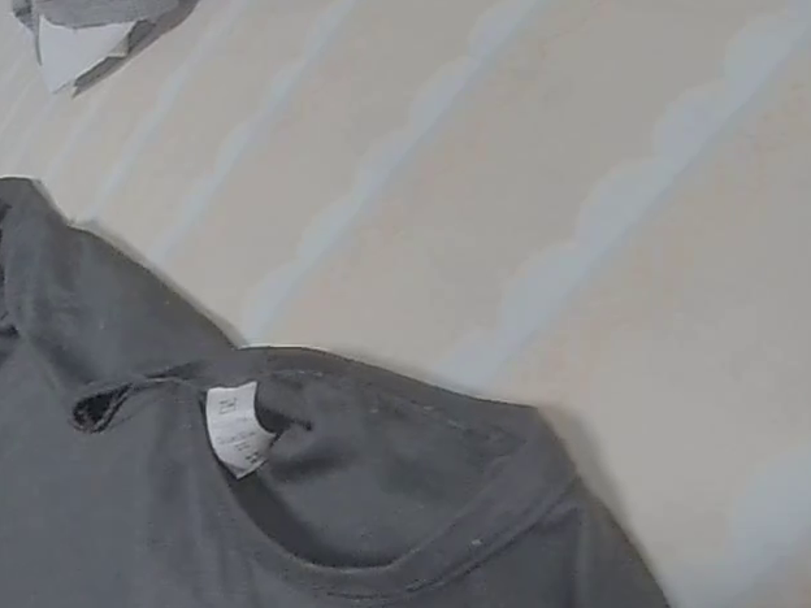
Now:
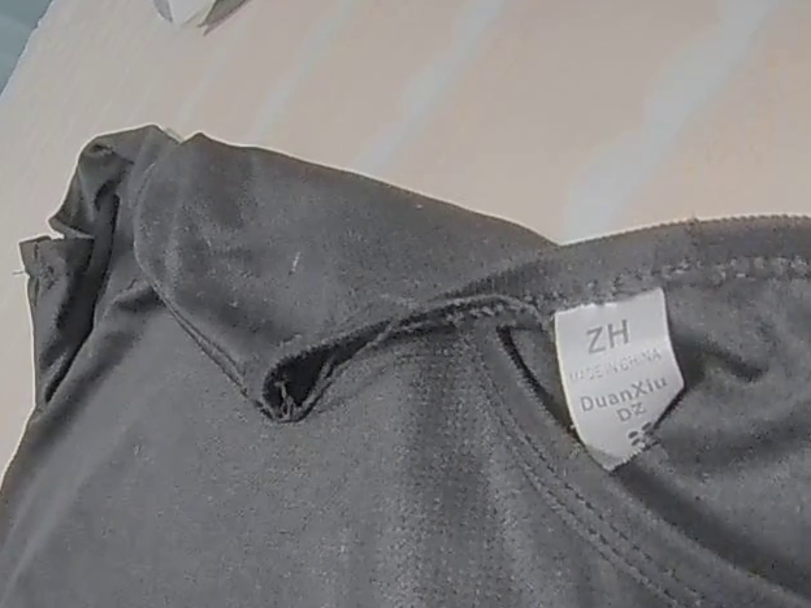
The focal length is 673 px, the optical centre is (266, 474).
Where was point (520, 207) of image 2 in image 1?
[225, 306]
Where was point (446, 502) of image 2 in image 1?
[166, 489]
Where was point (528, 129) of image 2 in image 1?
[239, 250]
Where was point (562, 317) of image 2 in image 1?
[210, 392]
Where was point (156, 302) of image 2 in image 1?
[17, 335]
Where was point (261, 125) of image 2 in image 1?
[100, 198]
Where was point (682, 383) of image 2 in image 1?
[270, 432]
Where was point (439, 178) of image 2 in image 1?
[190, 275]
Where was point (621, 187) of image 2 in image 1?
[274, 303]
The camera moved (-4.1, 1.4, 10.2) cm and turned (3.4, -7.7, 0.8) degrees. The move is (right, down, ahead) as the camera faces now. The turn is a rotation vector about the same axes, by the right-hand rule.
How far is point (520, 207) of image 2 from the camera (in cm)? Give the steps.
In image 1: (225, 306)
Lens distortion: too large to triangulate
Depth ≈ 14.2 cm
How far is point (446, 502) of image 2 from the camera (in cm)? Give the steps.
In image 1: (166, 489)
Lens distortion: small
With the camera's turn undone = (166, 489) rotated by (-3.4, 7.7, -0.8) degrees = (258, 529)
Parallax in x = 258 - 446 = -188 px
Pixels from centre = 258 - 266 = -8 px
Depth = (focal length × move right - pixels from centre × move ahead) / parallax = (673 × (-4.1) - (-8) × 10.2) / (-188) = (-2759.3 - (-81.6)) / (-188) = -2677.7 / (-188) = 14.2 cm
